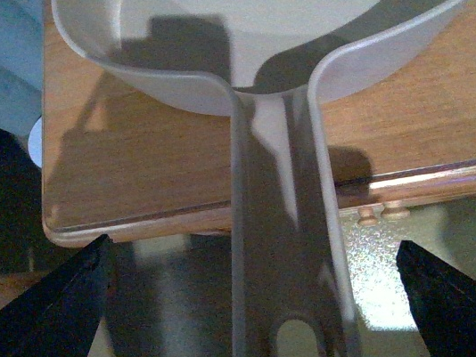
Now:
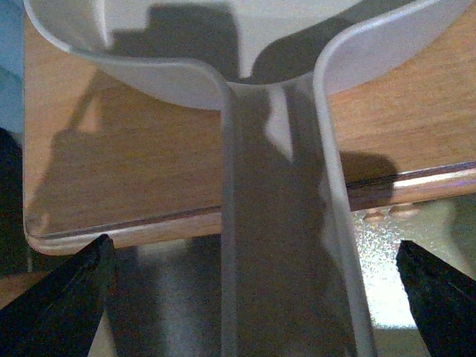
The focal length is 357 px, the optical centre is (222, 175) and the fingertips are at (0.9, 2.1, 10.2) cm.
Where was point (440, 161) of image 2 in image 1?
[421, 163]
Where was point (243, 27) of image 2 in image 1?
[244, 41]
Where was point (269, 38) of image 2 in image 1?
[269, 53]
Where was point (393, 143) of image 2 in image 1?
[379, 147]
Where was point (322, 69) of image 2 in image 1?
[315, 83]
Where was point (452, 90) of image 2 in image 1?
[432, 100]
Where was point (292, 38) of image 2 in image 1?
[289, 53]
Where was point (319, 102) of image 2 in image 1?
[313, 112]
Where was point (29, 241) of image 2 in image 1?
[48, 234]
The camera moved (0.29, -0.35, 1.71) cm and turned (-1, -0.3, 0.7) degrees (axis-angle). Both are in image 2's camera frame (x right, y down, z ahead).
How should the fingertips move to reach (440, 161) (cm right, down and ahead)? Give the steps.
In image 1: (421, 163)
Lens distortion: small
With the camera's turn undone = (421, 163) rotated by (1, 0.3, -0.7) degrees = (423, 154)
Parallax in x = 423 − 440 = -17 px
Pixels from centre = 423 − 222 = 201 px
Depth = (focal length × move right − pixels from centre × move ahead) / parallax = (357 × 0.29 − 201 × 1.71) / (-17) = (103.53 − 343.71) / (-17) = -240.18 / (-17) = 14.1 cm
Right of the camera = (x − centre x) × depth / focal length = (440 − 222) × 14.1 / 357 = 8.6 cm
Down from the camera = (y − centre y) × depth / focal length = (161 − 175) × 14.1 / 357 = -0.6 cm
Offset = (right, down, depth) − fingertips = (8.6, -0.6, 14.1) − (0.9, 2.1, 10.2) = (7.7, -2.7, 3.9) cm
Between the fingers? no
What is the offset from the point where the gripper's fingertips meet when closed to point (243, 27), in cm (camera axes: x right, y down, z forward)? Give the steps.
In image 1: (244, 41)
Lens distortion: small
With the camera's turn undone = (244, 41) rotated by (1, 0.3, -0.7) degrees = (244, 34)
Parallax in y = 34 − 27 = 7 px, too small to triangulate
Depth by eye ≈ 18.0 cm
Right of the camera = (x − centre x) × depth / focal length = (243 − 222) × 18.0 / 357 = 1.1 cm
Down from the camera = (y − centre y) × depth / focal length = (27 − 175) × 18.0 / 357 = -7.5 cm
Offset = (right, down, depth) − fingertips = (1.1, -7.5, 18.0) − (0.9, 2.1, 10.2) = (0.2, -9.6, 7.8) cm
Between the fingers? no
